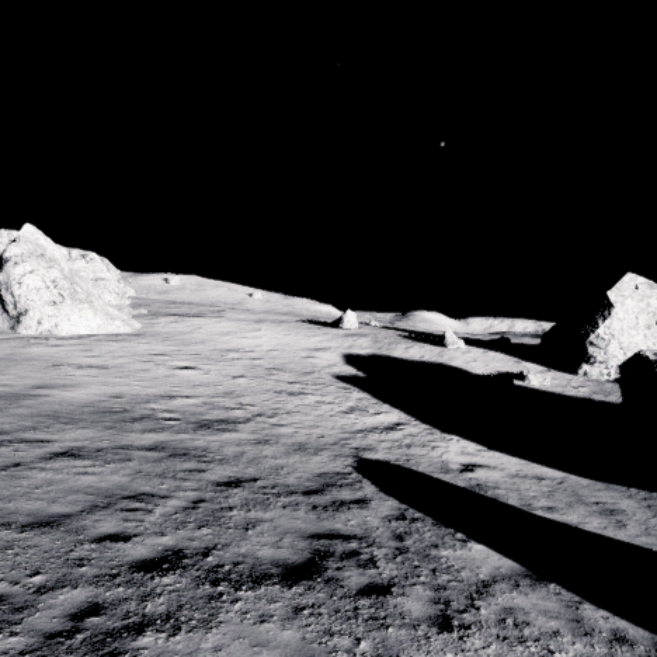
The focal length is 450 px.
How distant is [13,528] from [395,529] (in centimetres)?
691

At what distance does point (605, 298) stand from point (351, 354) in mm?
18030

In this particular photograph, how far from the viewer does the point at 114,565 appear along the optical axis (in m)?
5.96

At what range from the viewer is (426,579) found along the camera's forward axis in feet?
24.1

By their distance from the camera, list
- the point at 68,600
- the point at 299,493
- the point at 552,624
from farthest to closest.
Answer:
the point at 299,493 > the point at 552,624 > the point at 68,600

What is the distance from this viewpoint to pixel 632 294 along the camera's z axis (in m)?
32.3

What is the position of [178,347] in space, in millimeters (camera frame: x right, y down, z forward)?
(-9815, 1311, 28646)

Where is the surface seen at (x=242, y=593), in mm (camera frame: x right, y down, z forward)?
(-1178, 3588, 5859)

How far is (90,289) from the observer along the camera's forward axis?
1461 inches

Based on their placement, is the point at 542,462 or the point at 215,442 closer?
the point at 215,442

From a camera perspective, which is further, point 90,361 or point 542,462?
point 90,361

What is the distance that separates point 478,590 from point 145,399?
14.0 m

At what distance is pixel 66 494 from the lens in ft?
26.5

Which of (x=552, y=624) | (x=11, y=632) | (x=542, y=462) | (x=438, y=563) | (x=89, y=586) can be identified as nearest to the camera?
(x=11, y=632)

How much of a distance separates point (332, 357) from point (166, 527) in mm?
24953

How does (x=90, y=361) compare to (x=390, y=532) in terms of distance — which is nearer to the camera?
(x=390, y=532)

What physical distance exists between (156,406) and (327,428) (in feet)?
22.1

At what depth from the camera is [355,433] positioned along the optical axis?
18.0 meters

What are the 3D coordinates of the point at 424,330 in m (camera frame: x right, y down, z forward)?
(10.12, 0.39, 48.96)

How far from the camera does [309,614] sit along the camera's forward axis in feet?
18.5

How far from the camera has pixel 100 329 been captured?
29.7 meters

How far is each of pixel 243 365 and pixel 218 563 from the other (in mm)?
20408

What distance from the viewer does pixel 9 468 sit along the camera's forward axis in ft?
29.2
